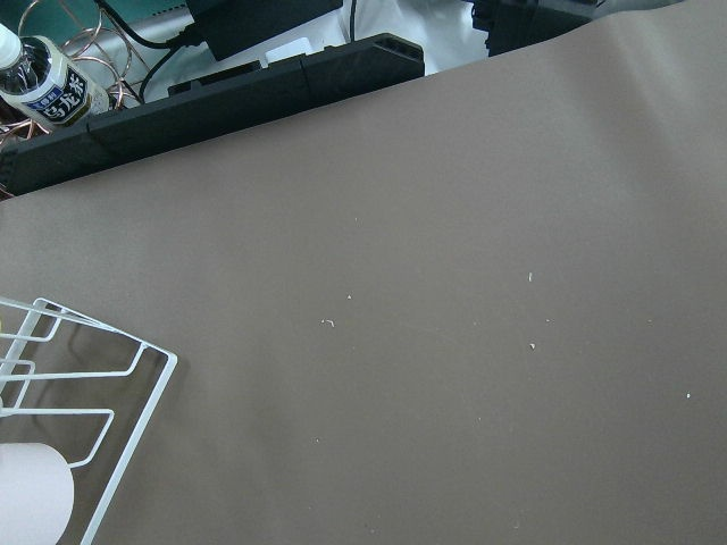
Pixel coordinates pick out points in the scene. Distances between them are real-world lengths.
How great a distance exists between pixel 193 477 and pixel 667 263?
0.408 m

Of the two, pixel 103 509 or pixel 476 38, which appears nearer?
pixel 103 509

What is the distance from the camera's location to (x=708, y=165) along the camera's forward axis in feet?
1.440

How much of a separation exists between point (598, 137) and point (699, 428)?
9.61 inches

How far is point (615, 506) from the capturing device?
1.245ft

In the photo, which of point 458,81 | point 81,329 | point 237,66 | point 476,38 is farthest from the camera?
point 476,38

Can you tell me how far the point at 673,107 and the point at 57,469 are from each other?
1.785 feet

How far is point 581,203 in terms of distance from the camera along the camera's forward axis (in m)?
0.438

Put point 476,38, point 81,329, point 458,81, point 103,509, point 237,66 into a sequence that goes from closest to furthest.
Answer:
point 103,509 → point 81,329 → point 458,81 → point 237,66 → point 476,38

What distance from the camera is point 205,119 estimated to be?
455 mm

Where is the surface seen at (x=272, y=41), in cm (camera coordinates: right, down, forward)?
(-10.6, -27.0, 60.8)

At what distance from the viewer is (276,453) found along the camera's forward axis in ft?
1.332

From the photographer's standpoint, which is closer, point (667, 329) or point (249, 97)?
point (667, 329)

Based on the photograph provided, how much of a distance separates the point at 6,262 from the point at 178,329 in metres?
0.173

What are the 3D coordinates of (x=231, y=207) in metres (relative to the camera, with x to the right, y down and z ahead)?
(-0.116, -0.060, 0.460)

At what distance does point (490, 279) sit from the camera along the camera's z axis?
16.84 inches

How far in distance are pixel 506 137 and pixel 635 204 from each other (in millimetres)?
120

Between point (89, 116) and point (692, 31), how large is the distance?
0.541m

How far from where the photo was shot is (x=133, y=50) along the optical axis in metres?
0.577

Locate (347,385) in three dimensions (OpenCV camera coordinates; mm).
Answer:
(-13, 86, 415)

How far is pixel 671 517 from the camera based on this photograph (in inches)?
14.77

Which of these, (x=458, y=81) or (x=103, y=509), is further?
(x=458, y=81)

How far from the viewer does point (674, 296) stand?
414 millimetres
